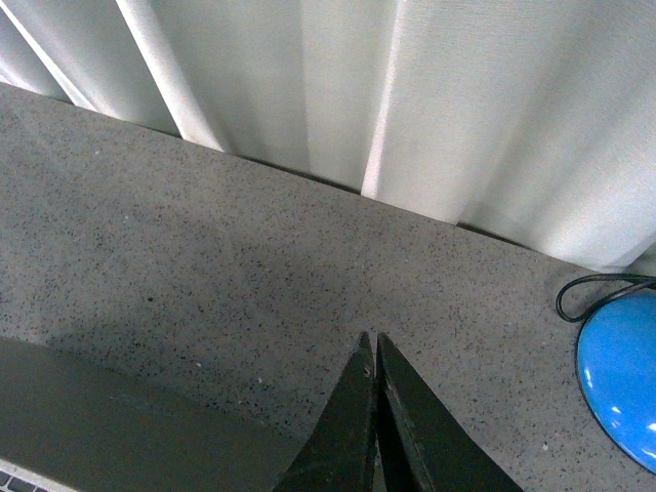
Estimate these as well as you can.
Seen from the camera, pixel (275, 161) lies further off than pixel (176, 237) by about 66 millimetres.
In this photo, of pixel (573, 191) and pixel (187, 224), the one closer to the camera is pixel (573, 191).
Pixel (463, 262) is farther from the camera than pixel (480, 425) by 62 millimetres.
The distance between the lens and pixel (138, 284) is 341 millimetres.
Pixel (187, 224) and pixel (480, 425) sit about 291 millimetres from each other.
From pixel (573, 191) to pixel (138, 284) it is 353 millimetres.
